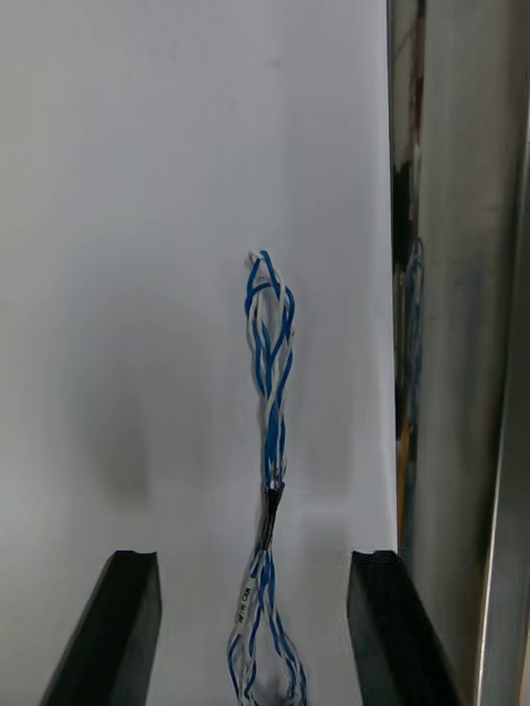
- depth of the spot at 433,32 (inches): 3
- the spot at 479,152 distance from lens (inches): 3
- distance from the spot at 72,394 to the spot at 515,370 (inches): 4
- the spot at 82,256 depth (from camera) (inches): 4
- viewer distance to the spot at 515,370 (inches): 3
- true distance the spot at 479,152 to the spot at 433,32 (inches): 1
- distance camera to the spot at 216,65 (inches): 4
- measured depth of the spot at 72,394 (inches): 4
